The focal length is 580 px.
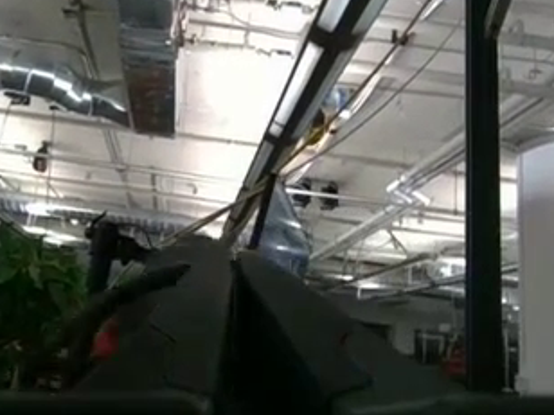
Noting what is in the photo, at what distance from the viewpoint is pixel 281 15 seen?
8.817 ft

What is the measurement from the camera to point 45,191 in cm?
466.9

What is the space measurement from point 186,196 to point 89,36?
203.0cm

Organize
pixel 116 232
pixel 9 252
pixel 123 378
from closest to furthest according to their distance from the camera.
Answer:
1. pixel 123 378
2. pixel 9 252
3. pixel 116 232

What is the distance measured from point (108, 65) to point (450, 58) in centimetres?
181.6

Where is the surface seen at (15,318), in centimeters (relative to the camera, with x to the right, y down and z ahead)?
(-30.7, 13.2, 65.3)

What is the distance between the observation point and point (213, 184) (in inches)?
186.18

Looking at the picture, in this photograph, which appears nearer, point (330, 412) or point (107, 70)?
point (330, 412)

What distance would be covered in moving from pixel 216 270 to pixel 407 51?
305.0 cm

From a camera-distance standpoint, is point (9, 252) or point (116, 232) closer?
point (9, 252)

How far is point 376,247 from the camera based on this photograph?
4.923 m

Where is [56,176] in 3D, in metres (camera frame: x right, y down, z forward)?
(-1.826, -0.249, 4.611)

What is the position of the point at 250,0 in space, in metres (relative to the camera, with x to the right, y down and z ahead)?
(-0.119, -0.916, 2.547)

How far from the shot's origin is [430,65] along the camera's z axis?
9.997 ft

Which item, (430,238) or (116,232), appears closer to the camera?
(116,232)

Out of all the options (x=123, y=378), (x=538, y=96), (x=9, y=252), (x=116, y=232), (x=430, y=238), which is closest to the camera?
(x=123, y=378)

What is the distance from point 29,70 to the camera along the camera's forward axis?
2.862 metres

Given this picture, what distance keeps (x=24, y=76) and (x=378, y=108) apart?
1.958 m

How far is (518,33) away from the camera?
103.66 inches

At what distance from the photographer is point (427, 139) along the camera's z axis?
3792mm

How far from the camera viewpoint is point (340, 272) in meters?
4.938

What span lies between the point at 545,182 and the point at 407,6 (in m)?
1.319

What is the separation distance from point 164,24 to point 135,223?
8.747ft
